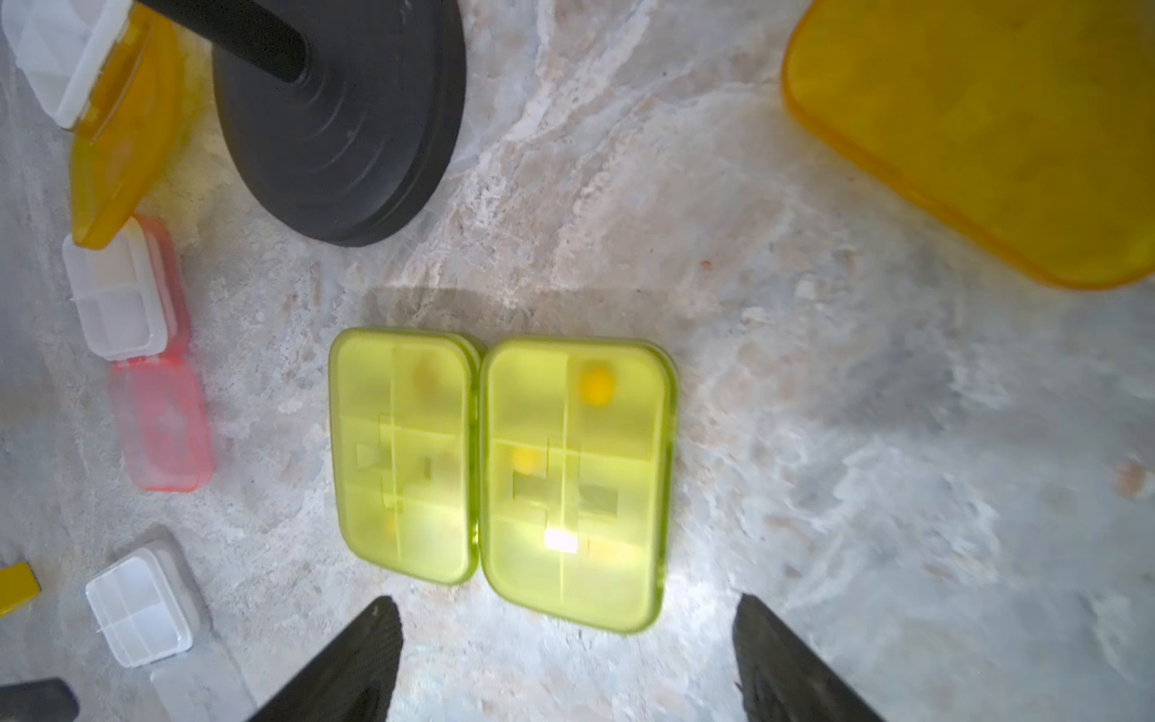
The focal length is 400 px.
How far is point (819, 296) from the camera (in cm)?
12.6
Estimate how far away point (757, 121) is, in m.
0.123
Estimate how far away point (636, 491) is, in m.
0.135
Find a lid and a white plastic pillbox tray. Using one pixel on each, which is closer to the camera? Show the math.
Lid: pixel (579, 402), depth: about 13.8 cm
White plastic pillbox tray: pixel (142, 603), depth: about 25.9 cm
Depths: 13.8 < 25.9
Answer: lid
